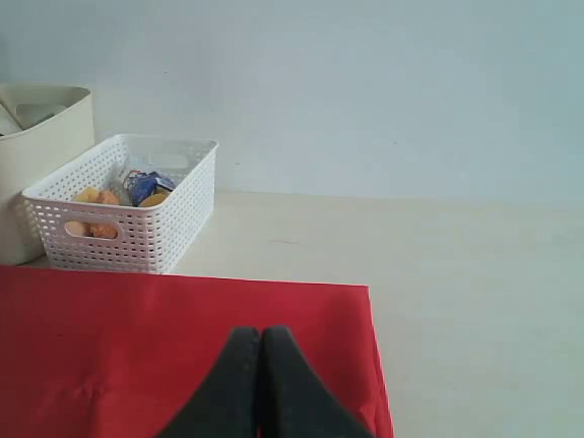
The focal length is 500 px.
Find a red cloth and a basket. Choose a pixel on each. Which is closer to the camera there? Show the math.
Red cloth: pixel (63, 368), depth ≈ 38.8 cm
Basket: pixel (155, 234), depth ≈ 48.1 cm
Depths: 38.8 < 48.1
Closer: red cloth
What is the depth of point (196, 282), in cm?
48.6
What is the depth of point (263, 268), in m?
0.535
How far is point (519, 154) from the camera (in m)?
0.638
